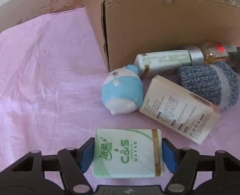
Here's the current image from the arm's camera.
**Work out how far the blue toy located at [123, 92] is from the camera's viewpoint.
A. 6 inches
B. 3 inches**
A

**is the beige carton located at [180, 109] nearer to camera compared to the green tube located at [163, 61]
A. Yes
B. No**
A

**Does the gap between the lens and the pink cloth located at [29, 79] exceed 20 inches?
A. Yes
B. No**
B

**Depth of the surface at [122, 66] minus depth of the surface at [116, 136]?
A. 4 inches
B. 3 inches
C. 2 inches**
B

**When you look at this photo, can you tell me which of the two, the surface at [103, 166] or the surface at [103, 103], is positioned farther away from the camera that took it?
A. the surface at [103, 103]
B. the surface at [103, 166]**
A

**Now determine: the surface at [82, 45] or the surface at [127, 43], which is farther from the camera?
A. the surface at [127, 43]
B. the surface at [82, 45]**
B

